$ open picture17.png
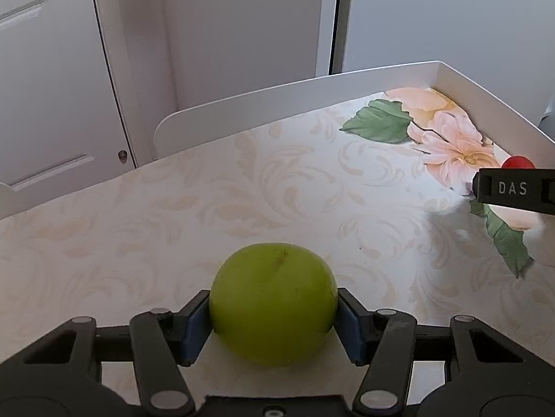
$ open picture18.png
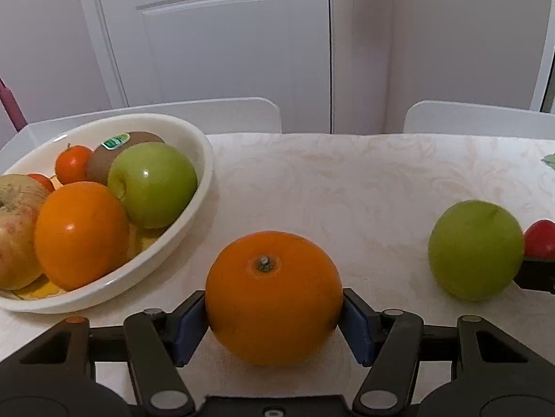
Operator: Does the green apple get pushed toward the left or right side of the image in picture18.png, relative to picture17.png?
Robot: Right
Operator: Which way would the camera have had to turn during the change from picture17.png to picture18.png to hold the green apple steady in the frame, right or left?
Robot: Right
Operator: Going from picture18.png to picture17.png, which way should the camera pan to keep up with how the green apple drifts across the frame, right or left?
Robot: Left
